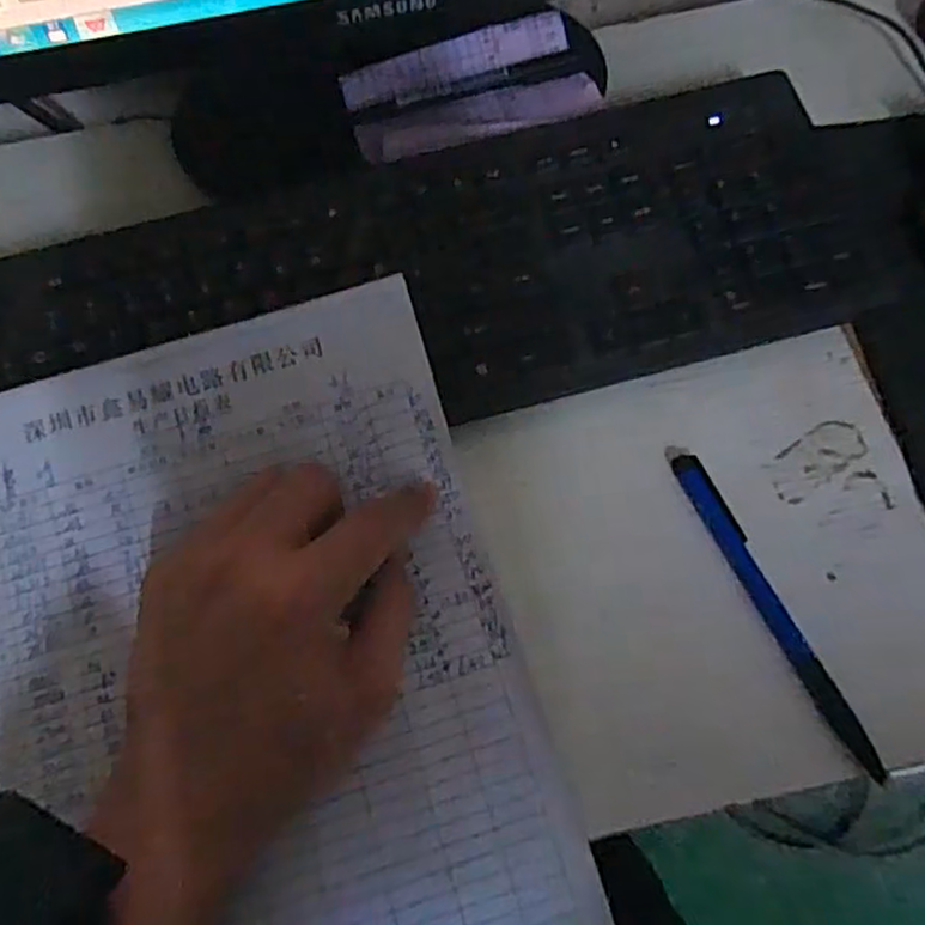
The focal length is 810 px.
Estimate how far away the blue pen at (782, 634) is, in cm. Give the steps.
Edge pixels: (674, 447), (882, 786)
Real span across the line of sight ≈ 15.9 cm
Span in pixels = √((882 - 674)² + (786 - 447)²) = 398 px
Distance from the camera = focal length × real span / span in pixels = 810 × 15.9 / 398 = 32.4 cm
